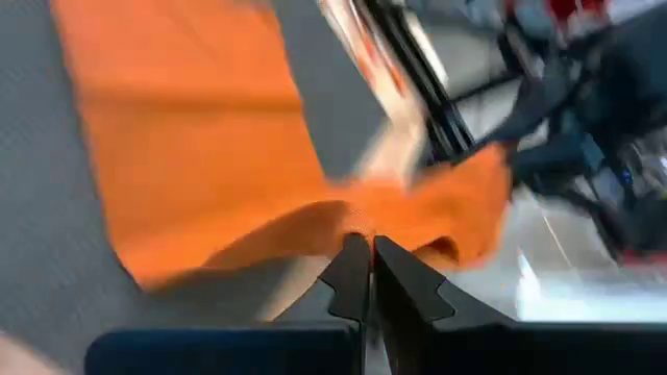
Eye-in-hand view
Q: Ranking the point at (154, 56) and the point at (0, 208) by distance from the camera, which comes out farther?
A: the point at (154, 56)
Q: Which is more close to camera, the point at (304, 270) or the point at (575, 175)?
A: the point at (575, 175)
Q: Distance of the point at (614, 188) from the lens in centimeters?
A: 20.5 centimetres
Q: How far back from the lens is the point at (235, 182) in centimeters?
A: 32.1 centimetres
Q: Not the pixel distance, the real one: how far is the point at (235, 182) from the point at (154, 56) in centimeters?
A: 12.9 centimetres
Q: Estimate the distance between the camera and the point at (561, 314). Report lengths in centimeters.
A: 275.8 centimetres
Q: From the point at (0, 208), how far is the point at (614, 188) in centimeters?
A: 37.5 centimetres
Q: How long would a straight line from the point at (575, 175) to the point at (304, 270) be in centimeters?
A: 25.4 centimetres
